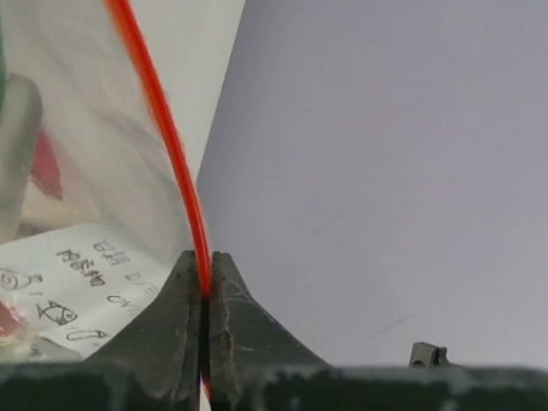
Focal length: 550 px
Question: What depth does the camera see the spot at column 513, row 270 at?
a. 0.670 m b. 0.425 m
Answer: a.

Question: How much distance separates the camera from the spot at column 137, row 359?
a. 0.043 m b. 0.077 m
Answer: b.

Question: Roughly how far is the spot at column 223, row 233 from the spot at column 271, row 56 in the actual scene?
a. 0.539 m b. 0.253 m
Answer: b.

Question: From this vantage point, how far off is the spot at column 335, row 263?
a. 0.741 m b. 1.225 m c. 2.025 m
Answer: a.

